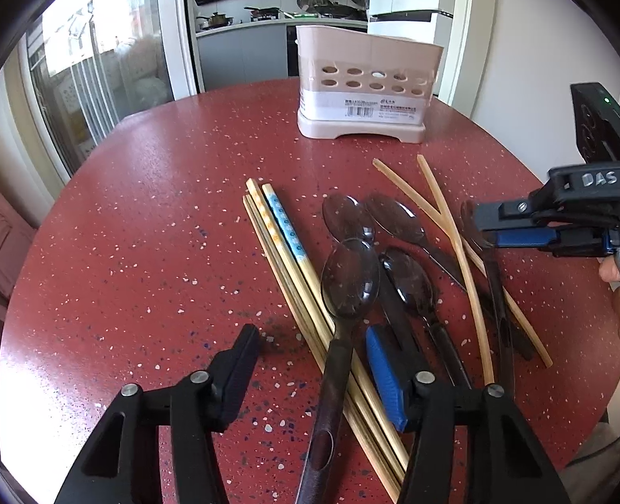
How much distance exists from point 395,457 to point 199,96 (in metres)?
0.652

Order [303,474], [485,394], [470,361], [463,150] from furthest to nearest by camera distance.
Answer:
1. [463,150]
2. [470,361]
3. [303,474]
4. [485,394]

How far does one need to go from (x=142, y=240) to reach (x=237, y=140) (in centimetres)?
16.3

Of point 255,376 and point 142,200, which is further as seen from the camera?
point 142,200

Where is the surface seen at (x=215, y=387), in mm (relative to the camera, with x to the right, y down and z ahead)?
(-31, 44, 68)

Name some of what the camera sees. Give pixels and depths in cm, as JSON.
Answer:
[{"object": "dark spoon", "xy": [342, 312], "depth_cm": 12.4}, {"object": "red table", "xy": [149, 232], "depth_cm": 17.5}, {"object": "utensil holder", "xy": [366, 92], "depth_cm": 21.6}]

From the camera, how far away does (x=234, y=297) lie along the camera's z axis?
140mm

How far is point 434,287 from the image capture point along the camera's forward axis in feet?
0.467

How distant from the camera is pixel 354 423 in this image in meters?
0.093

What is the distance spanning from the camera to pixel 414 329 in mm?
126

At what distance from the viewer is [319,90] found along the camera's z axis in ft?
0.710

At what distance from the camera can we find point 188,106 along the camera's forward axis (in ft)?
1.289

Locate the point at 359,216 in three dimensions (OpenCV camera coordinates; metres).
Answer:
(0.033, -0.024, 0.164)

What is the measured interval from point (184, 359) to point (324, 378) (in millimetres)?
77

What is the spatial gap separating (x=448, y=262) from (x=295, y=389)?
0.130 meters

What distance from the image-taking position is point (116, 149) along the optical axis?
1.007 feet

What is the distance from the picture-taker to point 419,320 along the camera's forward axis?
0.425 ft

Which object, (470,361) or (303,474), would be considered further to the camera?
(470,361)
